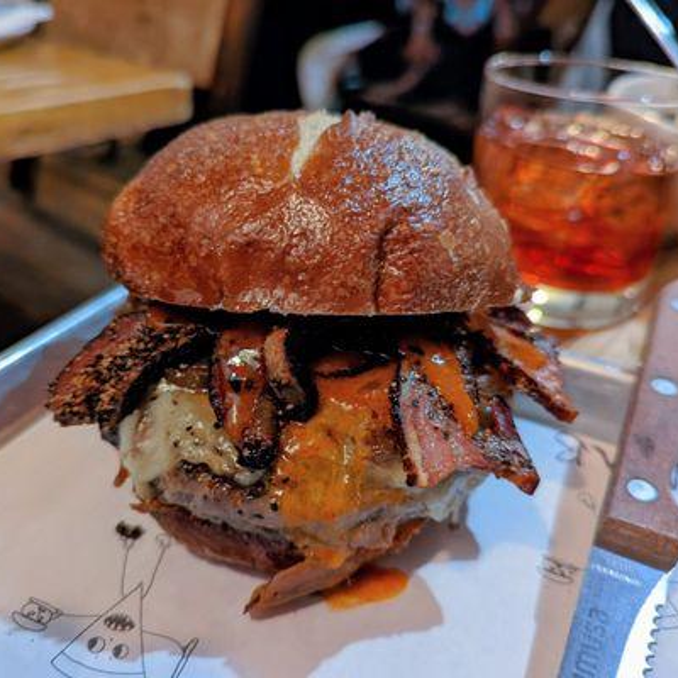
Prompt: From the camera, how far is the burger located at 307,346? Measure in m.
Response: About 0.316 meters

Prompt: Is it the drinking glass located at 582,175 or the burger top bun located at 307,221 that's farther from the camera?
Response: The drinking glass

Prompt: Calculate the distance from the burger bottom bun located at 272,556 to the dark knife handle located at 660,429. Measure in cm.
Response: About 11.9 centimeters

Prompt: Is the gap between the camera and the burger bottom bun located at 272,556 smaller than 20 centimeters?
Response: No

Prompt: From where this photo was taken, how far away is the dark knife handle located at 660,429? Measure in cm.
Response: About 34.2 centimeters

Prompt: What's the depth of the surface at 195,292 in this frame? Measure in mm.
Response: About 315 millimeters

